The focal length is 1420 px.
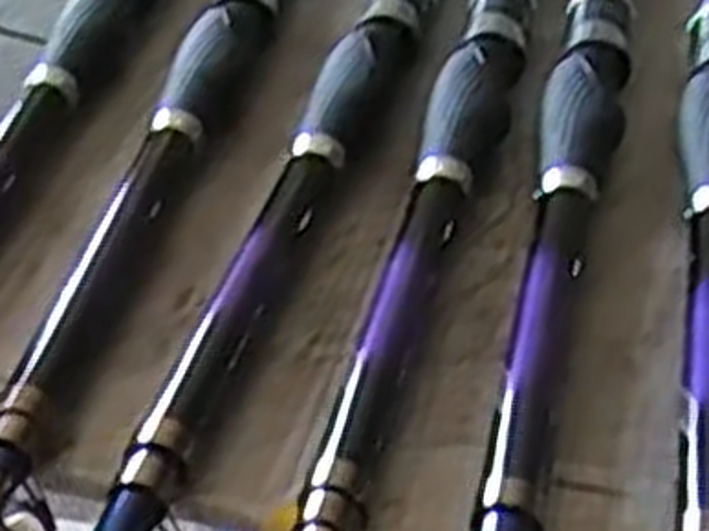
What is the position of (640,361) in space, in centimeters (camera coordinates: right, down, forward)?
(9.1, 3.1, 46.6)

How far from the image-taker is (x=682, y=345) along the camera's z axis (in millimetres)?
462

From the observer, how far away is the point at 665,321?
1.580 ft

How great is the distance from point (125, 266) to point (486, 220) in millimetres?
134

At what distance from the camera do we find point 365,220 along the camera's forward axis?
1.722 feet

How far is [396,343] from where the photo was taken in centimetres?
45.0

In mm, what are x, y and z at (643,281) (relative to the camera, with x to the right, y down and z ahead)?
(100, 6, 506)

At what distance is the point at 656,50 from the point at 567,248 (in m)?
0.21

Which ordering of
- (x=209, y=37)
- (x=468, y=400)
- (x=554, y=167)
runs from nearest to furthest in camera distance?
(x=468, y=400)
(x=554, y=167)
(x=209, y=37)

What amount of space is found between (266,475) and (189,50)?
24.2 centimetres

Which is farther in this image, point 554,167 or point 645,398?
point 554,167

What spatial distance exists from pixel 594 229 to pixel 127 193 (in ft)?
0.56

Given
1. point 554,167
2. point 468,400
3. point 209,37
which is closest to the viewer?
point 468,400

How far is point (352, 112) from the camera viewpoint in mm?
556

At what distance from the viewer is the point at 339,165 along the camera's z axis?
531 mm

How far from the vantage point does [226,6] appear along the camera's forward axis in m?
0.62

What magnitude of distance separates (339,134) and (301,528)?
7.85 inches

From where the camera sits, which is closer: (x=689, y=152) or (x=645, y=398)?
(x=645, y=398)

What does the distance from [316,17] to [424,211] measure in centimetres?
21.1

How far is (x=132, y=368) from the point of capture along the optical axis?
44.9 centimetres

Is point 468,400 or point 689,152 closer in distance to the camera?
point 468,400

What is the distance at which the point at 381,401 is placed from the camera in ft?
1.41

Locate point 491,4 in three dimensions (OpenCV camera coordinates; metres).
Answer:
(0.060, -0.114, 0.645)
